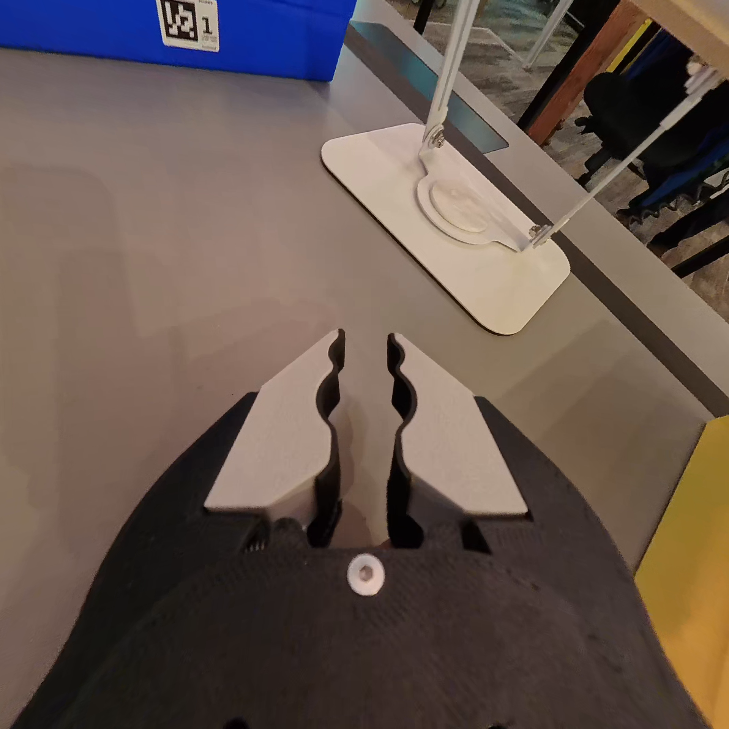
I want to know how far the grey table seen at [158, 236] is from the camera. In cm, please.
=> about 17.6 centimeters
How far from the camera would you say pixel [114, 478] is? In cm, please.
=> about 12.4 centimeters
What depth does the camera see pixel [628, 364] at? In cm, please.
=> about 27.4 centimeters
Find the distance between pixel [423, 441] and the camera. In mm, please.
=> about 79 millimeters
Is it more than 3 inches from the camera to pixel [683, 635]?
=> yes
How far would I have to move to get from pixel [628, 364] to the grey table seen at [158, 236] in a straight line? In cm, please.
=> about 37.6 centimeters
